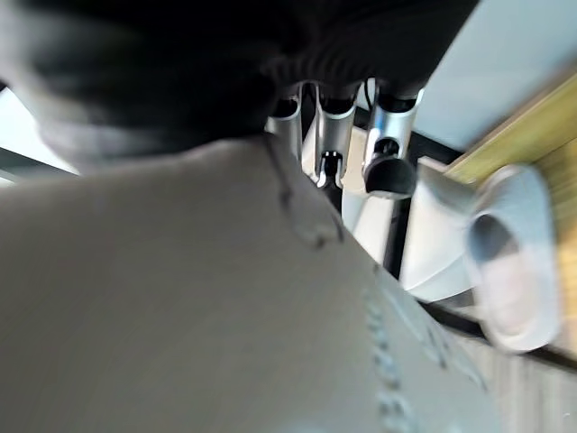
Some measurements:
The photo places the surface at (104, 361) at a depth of 4 cm.
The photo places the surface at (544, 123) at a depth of 35 cm.
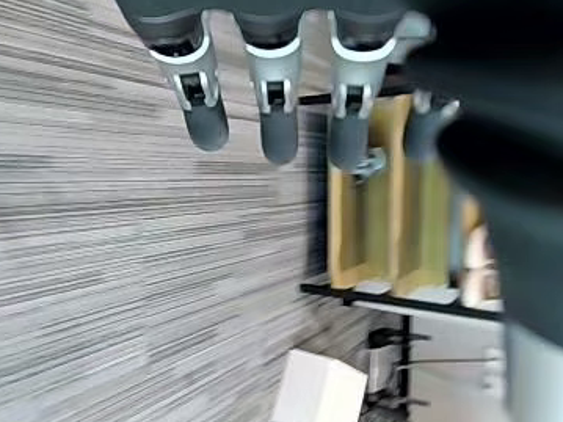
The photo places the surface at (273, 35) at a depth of 13 cm.
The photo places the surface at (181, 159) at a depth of 99 cm.
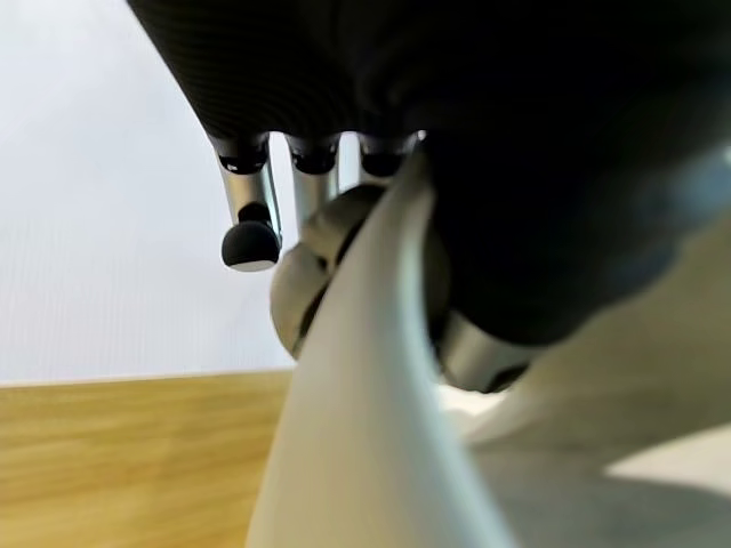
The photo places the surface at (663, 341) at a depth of 11 cm.
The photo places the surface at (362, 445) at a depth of 6 cm.
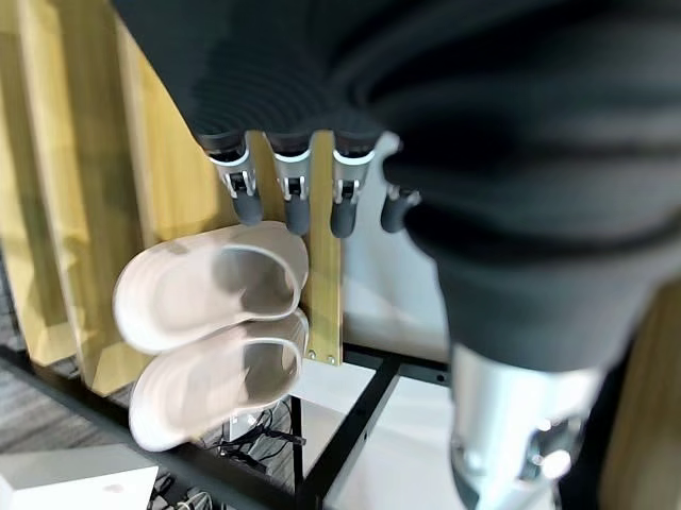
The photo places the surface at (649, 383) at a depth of 17 cm.
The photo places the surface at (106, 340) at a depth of 43 cm.
